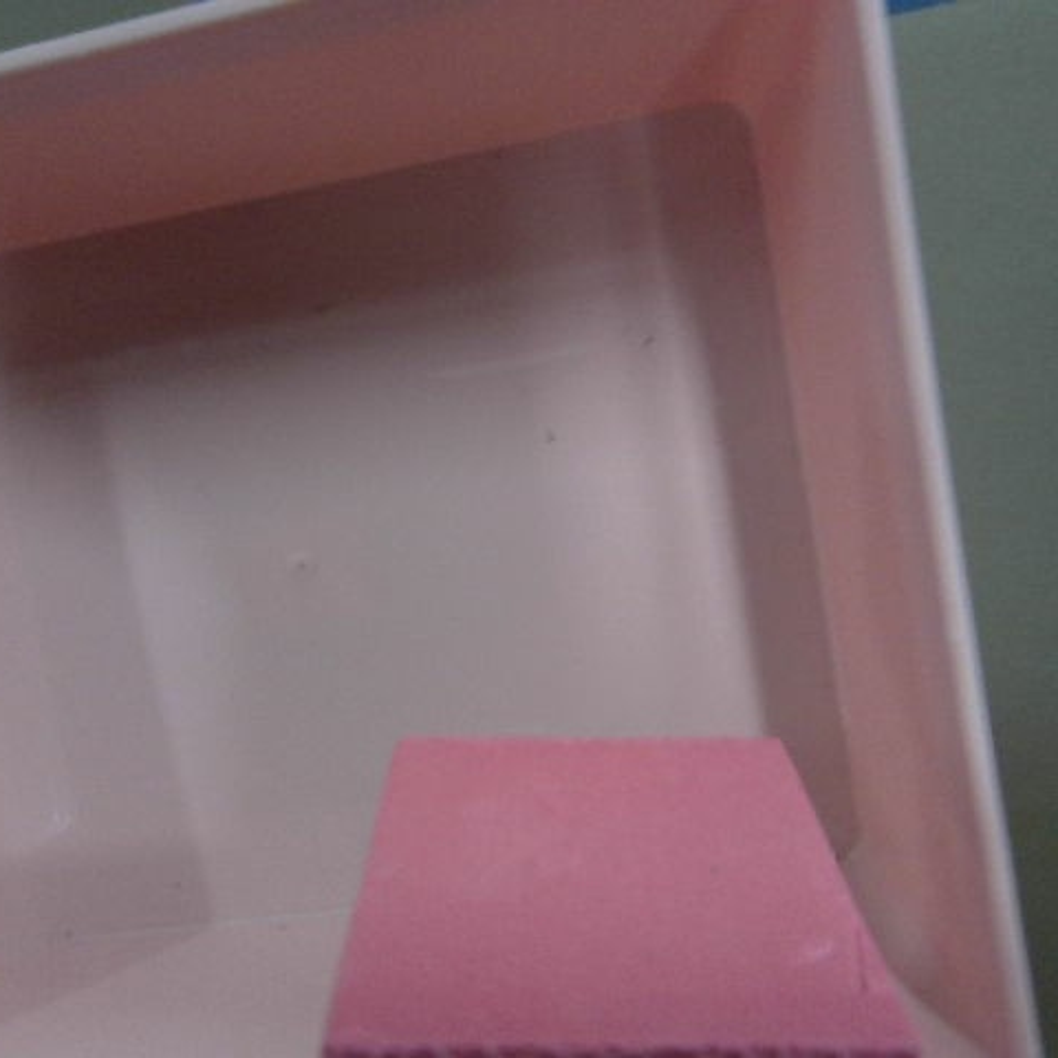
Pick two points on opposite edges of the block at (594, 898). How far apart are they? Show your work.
Actual span ≈ 6.0 cm
Endpoints: (358, 898), (851, 898)
Span in the image = 851 − 358 = 493 px
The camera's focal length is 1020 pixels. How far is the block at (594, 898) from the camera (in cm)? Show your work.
Depth = focal length × actual span ÷ span in the image = 1020 × 6.0 ÷ 493 = 12.4 cm
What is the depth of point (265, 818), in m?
0.320
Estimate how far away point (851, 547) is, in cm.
25.6
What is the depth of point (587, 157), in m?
0.288
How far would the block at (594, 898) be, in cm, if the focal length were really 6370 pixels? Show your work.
Depth = focal length × actual span ÷ span in the image = 6370 × 6.0 ÷ 493 = 77.5 cm
